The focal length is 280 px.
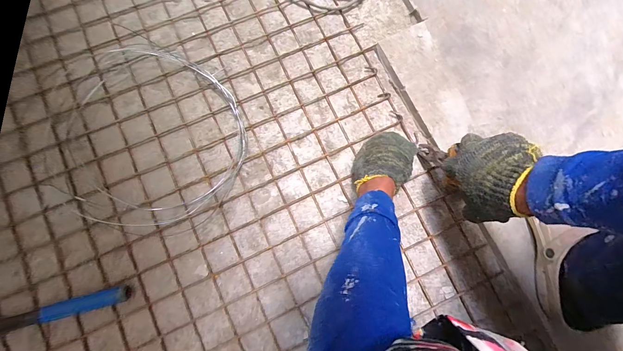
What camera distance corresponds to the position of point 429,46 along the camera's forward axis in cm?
57.3

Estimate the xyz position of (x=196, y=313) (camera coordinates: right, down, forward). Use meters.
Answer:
(-0.195, 0.233, 0.478)

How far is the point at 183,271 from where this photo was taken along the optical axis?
492mm

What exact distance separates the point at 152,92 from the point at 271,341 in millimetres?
529

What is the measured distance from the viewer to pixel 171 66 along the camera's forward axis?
55.8 centimetres

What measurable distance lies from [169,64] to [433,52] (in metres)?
0.527

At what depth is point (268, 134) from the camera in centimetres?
54.7

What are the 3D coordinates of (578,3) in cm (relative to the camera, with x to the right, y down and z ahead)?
(58.1, -37.3, 61.5)

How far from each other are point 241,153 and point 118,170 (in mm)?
227

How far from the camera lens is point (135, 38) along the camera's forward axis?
563mm

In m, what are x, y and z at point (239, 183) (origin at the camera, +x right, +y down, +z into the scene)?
(-0.133, 0.015, 0.525)

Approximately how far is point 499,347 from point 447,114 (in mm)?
444

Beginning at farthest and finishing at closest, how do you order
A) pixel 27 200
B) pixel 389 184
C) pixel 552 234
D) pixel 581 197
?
pixel 27 200
pixel 552 234
pixel 389 184
pixel 581 197

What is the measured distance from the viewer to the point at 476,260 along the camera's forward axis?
52.2 cm

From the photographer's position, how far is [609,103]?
1.871 ft

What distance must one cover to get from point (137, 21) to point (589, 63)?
931 millimetres

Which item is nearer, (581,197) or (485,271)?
(581,197)

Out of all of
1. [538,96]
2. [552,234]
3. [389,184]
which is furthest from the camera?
[538,96]

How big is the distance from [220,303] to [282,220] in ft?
0.577

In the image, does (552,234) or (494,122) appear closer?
(552,234)

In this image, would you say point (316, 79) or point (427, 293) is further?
point (316, 79)

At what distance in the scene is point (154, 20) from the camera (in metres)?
0.578

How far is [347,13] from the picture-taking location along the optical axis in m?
0.607
